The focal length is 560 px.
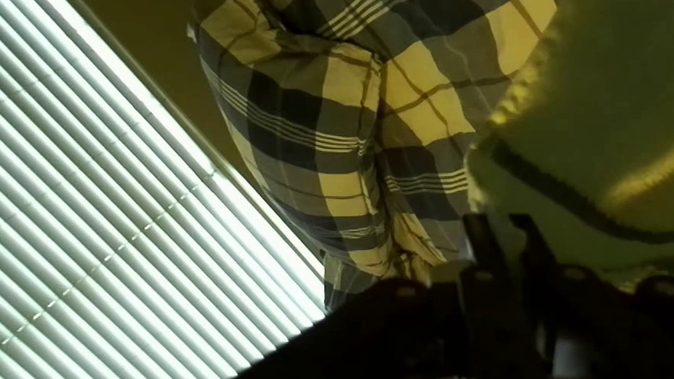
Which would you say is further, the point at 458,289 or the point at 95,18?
the point at 95,18

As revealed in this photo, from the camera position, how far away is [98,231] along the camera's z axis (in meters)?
1.619

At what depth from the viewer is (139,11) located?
1.581 meters

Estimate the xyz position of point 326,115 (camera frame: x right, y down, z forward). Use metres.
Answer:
(-0.015, -0.118, 0.903)

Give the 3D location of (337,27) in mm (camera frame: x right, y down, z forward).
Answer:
(2, -246, 848)

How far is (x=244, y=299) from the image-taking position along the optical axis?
1.778 meters

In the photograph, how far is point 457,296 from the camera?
12.4 centimetres

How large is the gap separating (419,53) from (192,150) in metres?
1.093

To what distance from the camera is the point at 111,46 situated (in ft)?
5.275

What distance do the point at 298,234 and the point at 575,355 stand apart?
1.739 metres

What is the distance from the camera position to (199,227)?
1722mm

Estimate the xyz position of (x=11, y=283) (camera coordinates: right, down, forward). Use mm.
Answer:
(-824, 240, 1548)

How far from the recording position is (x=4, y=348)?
5.072 feet

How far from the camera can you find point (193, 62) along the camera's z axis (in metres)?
1.639

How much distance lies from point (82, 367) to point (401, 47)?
131.7cm

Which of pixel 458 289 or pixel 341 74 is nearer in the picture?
pixel 458 289

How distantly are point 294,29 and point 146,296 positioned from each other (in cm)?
103.5

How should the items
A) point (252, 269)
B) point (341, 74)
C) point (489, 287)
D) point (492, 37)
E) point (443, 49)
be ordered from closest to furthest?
point (489, 287), point (492, 37), point (443, 49), point (341, 74), point (252, 269)

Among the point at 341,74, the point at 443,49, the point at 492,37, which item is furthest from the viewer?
the point at 341,74

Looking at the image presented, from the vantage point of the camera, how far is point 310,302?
6.104ft

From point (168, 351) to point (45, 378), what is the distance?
0.986 feet

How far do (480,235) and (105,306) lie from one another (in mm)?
1652

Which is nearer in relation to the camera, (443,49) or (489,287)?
(489,287)
